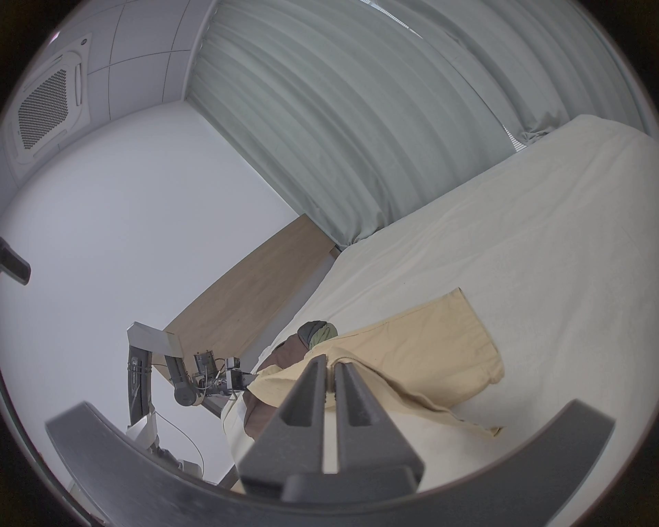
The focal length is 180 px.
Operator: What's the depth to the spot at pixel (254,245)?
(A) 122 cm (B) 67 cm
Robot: A
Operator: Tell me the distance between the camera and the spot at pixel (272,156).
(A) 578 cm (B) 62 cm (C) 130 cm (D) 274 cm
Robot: C
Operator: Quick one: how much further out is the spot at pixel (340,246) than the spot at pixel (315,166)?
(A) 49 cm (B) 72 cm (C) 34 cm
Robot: C
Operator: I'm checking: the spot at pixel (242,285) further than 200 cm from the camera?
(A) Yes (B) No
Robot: B
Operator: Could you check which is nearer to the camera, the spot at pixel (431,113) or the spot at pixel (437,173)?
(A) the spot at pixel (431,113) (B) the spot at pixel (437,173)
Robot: A
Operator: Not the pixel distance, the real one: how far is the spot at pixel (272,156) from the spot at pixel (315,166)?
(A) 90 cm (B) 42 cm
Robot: B
